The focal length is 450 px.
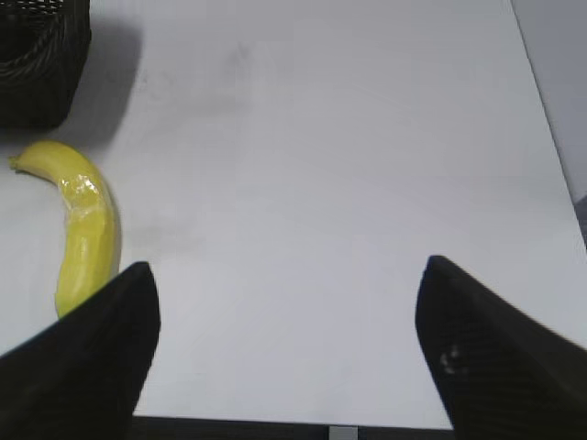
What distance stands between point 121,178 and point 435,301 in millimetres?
369

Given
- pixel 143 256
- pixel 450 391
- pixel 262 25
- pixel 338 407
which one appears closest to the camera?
pixel 450 391

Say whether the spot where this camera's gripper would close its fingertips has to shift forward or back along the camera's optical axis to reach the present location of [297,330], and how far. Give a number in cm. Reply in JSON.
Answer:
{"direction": "forward", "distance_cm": 23.3}

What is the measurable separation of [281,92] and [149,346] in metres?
0.392

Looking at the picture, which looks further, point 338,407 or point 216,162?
point 216,162

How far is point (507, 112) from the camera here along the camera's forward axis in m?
0.468

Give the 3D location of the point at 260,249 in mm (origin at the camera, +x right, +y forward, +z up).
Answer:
(-31, 387, -40)

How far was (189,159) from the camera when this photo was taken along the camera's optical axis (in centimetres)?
43.1

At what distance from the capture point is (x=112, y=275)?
0.353m

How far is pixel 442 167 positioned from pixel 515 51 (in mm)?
189

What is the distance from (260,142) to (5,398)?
38.8 cm

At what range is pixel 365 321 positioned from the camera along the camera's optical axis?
1.177 feet

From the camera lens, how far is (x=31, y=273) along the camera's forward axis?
1.217 ft

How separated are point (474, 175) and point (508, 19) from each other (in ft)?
0.763

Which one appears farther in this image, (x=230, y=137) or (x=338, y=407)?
(x=230, y=137)

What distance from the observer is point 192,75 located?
482 millimetres

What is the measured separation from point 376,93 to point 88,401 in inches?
17.33

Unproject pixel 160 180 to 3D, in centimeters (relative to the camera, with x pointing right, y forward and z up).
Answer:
(-12.6, 41.9, 2.2)

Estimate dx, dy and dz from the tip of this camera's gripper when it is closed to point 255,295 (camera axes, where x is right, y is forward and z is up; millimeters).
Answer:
(-32, 246, -50)

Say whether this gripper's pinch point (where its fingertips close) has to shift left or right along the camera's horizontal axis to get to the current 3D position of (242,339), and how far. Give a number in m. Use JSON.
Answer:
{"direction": "left", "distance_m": 0.040}

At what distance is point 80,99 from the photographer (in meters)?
0.464

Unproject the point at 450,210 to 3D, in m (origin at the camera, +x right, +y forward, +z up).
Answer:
(0.141, 0.410, -0.006)

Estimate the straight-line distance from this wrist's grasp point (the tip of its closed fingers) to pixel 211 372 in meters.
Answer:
0.246

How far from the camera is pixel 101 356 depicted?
0.088 m

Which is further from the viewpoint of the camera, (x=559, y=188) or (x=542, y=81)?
(x=542, y=81)

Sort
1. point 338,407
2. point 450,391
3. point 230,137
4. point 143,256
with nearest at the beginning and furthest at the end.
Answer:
point 450,391 < point 338,407 < point 143,256 < point 230,137

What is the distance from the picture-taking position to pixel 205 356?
343 millimetres
